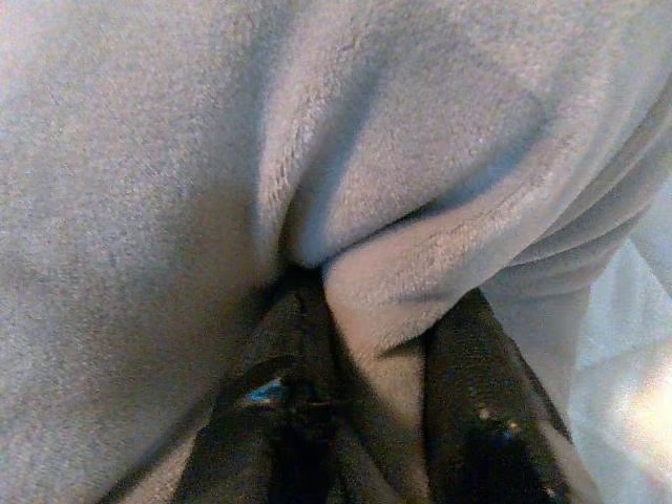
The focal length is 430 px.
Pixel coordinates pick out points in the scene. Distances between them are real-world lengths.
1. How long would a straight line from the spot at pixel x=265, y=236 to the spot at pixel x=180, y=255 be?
Approximately 1.5 centimetres.
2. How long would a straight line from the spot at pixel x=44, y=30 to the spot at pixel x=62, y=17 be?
Approximately 0.3 centimetres.
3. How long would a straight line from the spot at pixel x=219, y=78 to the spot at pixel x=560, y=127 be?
Approximately 4.9 centimetres.
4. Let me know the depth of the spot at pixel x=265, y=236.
7.5 centimetres.
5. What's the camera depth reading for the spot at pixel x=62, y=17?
The camera is 6.3 centimetres from the spot at pixel x=62, y=17.
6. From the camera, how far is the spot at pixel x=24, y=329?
Around 6.3 centimetres.
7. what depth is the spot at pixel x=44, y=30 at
It's 6.3 centimetres away.
